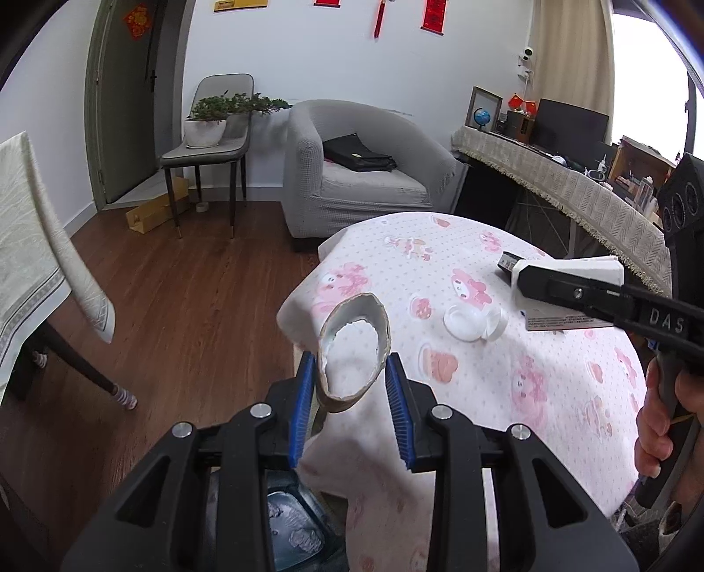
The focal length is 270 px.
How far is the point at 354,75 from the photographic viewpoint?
1.161 m

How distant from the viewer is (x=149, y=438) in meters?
0.480

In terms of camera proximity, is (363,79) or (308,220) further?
(363,79)

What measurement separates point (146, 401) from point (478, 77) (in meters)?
2.265

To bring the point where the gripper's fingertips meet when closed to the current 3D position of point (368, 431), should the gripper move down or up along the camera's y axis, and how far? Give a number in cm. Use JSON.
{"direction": "down", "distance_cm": 4.8}

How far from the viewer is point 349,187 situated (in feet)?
3.225

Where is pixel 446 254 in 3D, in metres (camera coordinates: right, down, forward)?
(0.123, -0.046, 0.324)

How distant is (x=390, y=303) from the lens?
0.775ft

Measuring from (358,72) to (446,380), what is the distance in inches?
63.60

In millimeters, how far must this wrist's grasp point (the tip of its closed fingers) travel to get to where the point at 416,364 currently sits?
78

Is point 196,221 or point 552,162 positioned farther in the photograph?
point 196,221

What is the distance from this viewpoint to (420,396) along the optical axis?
0.089 meters

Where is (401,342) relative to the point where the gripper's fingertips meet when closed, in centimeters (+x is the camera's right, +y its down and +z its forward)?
(4.1, 0.4, 7.3)

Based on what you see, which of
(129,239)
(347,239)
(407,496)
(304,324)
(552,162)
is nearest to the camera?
(407,496)

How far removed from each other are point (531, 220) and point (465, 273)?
5.083 ft

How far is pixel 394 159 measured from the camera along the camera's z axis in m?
1.258

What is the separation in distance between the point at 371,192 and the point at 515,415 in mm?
984

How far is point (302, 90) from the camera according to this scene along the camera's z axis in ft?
3.887

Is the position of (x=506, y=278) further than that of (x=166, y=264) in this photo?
No

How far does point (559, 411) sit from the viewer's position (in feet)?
0.531

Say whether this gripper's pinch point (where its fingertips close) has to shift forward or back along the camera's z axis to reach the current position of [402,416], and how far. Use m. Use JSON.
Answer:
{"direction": "back", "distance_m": 0.050}

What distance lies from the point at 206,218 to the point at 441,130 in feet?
5.016

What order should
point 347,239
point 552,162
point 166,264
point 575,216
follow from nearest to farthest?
point 347,239 → point 575,216 → point 552,162 → point 166,264

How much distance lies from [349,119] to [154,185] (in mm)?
1689

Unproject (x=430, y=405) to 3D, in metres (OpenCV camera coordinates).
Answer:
(0.028, 0.039, 0.085)

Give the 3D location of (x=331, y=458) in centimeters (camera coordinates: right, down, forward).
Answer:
(-1.4, 12.7, 17.8)

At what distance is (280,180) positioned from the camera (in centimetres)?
153.1
